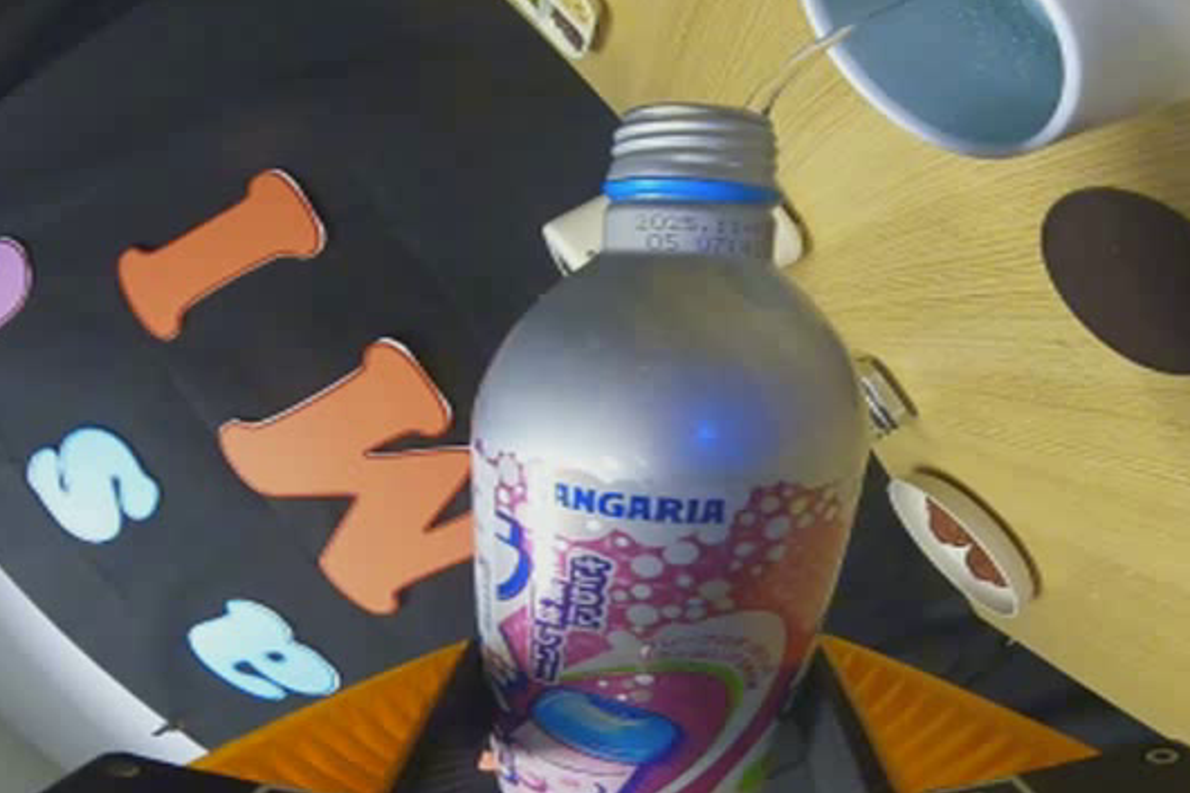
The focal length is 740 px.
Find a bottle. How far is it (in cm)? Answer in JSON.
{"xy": [663, 418], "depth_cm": 9.4}
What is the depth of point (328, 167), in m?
0.746
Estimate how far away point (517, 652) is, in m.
0.113
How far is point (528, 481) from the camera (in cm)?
10.1
